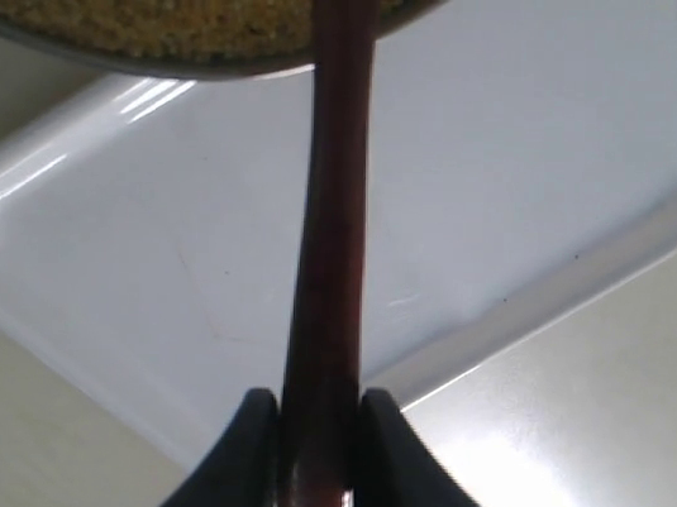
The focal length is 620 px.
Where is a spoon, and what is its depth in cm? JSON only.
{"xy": [323, 369], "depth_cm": 10.6}
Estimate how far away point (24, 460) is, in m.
0.245
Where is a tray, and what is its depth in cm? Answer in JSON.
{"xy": [123, 237], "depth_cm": 20.2}
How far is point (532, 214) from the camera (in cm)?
25.4
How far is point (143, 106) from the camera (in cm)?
17.8
